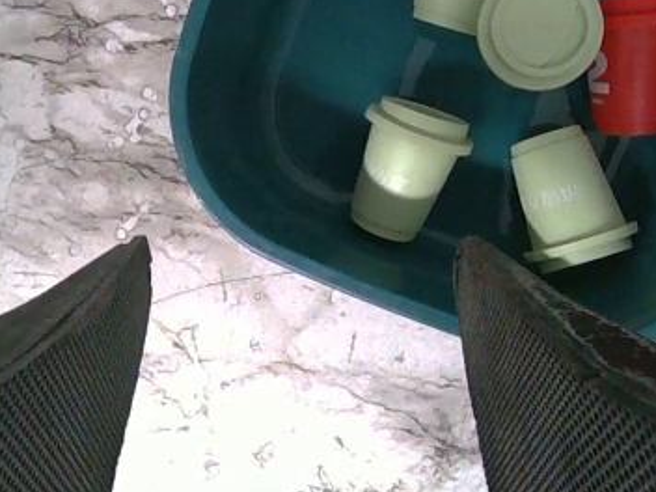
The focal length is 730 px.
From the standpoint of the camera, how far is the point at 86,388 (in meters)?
0.108

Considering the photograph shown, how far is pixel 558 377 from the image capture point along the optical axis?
90mm

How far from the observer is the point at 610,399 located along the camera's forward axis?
7.6 centimetres

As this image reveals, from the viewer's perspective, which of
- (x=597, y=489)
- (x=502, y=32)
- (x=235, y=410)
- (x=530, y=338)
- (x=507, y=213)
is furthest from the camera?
(x=235, y=410)

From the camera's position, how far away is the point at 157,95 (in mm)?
273

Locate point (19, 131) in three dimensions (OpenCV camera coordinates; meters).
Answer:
(-0.121, -0.045, 0.281)

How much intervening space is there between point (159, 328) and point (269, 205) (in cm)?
8.2

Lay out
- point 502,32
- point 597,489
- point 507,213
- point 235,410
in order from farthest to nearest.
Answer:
1. point 235,410
2. point 507,213
3. point 502,32
4. point 597,489

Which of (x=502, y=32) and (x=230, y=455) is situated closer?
(x=502, y=32)

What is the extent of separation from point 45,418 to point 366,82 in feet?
0.629

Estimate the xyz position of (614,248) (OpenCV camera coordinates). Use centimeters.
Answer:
(8.9, 0.1, 23.0)

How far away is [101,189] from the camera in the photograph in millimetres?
281

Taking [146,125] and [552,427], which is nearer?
[552,427]

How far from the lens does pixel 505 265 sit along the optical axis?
0.413 ft

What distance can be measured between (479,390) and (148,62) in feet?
0.635

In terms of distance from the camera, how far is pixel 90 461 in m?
0.110

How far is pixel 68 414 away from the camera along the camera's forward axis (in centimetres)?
10.0

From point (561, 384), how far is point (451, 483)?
0.208m

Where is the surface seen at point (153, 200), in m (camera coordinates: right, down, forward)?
(-0.067, -0.018, 0.280)

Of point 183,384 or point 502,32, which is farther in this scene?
point 183,384

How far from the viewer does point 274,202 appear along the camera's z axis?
0.245 metres

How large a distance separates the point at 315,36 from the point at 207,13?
6.3 cm
